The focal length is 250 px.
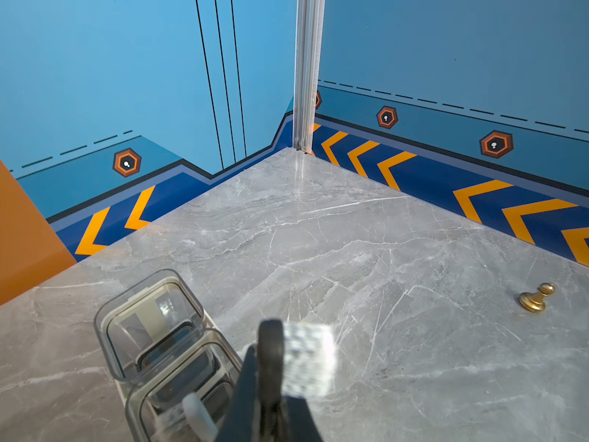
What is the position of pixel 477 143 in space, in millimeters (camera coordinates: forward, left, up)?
(492, -331, 135)

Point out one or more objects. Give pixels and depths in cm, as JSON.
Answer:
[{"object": "brass knob", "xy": [537, 298], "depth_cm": 35.5}]

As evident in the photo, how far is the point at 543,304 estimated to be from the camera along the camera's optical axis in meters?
0.36

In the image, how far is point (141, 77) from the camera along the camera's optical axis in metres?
0.35

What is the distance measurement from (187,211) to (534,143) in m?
0.61

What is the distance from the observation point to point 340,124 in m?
0.65

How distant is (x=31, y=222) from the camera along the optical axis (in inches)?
12.43

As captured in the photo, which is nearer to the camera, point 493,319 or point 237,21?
point 493,319

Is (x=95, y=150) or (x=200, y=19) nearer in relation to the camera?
(x=95, y=150)

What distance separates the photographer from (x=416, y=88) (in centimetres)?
50.8

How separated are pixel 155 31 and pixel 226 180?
0.972ft

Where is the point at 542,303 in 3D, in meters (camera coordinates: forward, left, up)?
(0.355, -0.314, -0.098)

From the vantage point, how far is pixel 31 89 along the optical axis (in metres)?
0.27

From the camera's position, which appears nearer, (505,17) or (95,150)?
(95,150)

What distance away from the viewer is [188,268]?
375 millimetres

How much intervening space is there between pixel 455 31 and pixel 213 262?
1.751ft

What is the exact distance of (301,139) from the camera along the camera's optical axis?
0.71 meters

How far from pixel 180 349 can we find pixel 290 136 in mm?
614
